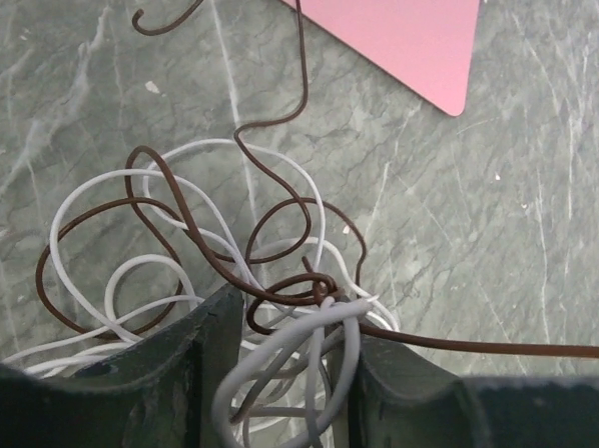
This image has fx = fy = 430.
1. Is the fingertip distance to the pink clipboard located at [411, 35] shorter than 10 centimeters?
Nope
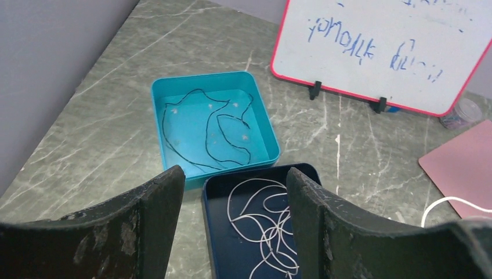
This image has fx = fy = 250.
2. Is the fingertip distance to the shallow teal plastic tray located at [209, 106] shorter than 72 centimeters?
Yep
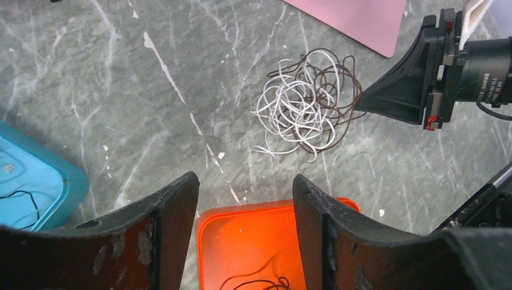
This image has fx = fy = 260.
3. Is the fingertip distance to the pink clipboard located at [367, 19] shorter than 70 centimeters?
Yep
